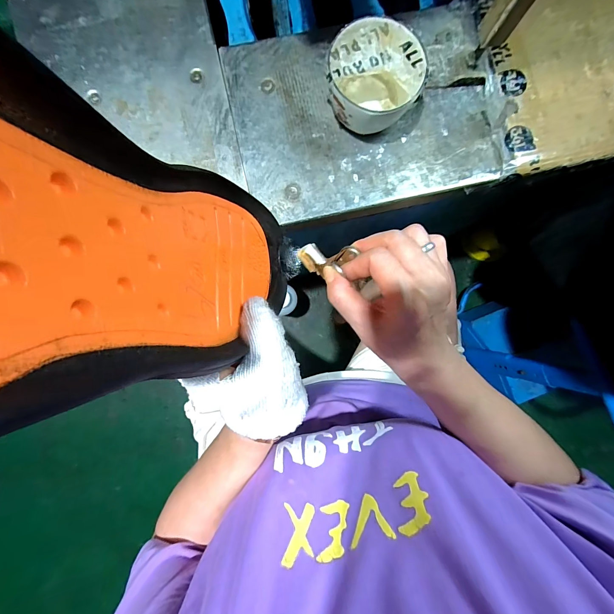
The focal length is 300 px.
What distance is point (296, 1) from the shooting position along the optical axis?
0.453 metres

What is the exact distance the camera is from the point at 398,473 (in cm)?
23.1

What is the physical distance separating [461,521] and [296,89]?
0.473m

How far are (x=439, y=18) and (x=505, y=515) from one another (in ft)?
1.853

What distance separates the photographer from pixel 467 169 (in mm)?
391

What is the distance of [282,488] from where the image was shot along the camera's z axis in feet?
0.758

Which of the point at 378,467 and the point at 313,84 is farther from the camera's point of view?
the point at 313,84

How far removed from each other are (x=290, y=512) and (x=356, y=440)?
0.260 ft

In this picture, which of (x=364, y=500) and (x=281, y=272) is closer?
(x=364, y=500)

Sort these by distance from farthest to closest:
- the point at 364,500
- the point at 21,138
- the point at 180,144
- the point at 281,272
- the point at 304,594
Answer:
1. the point at 180,144
2. the point at 281,272
3. the point at 364,500
4. the point at 304,594
5. the point at 21,138

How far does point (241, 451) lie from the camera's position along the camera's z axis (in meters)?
0.248

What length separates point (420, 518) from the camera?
20.2cm

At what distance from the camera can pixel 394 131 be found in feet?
1.277

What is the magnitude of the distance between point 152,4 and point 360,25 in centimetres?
27.9

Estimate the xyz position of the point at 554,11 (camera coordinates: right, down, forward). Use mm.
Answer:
(326, -390, 406)

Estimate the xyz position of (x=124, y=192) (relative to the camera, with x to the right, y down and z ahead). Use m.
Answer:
(-0.074, -0.047, 0.121)

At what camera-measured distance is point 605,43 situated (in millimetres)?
413

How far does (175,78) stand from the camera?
1.248ft

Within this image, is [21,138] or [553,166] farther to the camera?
[553,166]

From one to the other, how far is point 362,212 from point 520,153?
0.210 meters

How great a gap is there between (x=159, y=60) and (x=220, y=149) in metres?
0.143

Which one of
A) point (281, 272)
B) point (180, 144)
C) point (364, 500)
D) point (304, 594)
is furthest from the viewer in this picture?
point (180, 144)

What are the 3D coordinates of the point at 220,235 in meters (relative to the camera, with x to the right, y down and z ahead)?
(-0.058, -0.048, 0.199)
